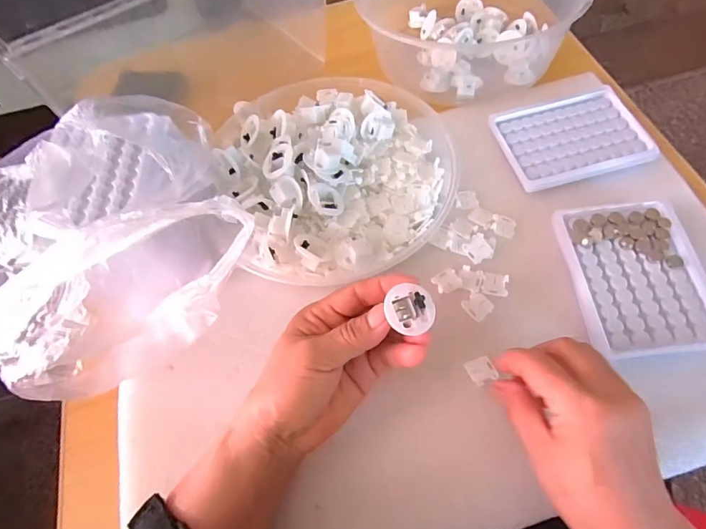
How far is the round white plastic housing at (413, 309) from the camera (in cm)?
25.5
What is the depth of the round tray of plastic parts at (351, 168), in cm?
37.4
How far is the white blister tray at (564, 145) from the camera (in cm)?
39.6
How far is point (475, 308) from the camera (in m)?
0.33
